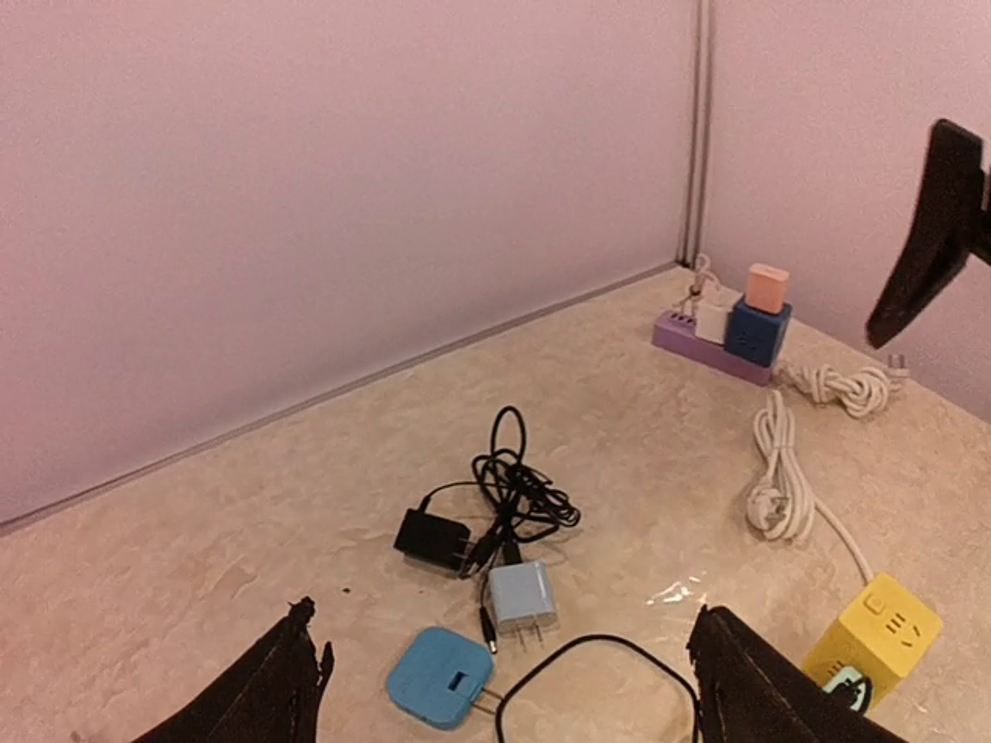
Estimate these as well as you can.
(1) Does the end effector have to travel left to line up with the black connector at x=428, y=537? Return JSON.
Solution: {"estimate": true}
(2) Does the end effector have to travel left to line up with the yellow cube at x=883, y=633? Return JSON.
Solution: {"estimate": false}
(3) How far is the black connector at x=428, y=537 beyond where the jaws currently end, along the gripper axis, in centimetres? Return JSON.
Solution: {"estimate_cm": 24.5}
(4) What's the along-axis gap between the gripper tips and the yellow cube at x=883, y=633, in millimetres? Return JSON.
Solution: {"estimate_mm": 81}
